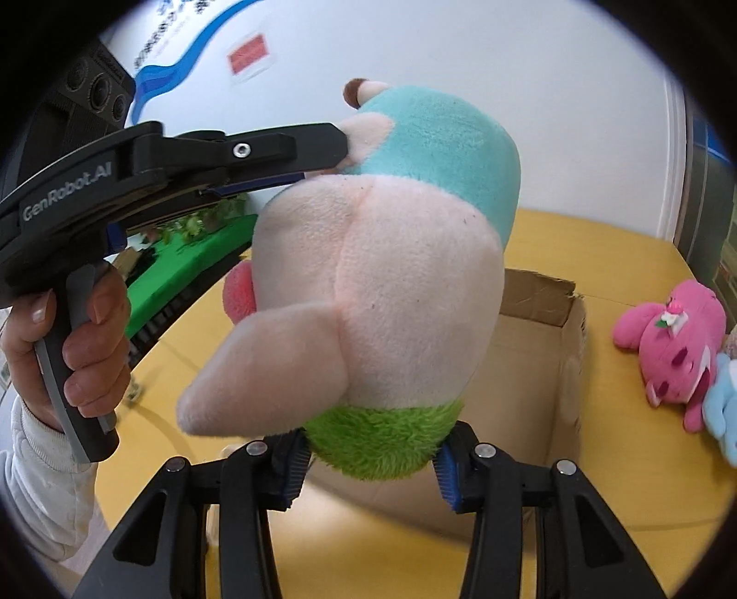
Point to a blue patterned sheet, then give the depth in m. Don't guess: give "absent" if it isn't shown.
absent
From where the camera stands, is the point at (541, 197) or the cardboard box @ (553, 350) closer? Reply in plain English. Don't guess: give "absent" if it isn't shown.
Depth-wise, of the point at (541, 197) and the cardboard box @ (553, 350), the nearer is the cardboard box @ (553, 350).
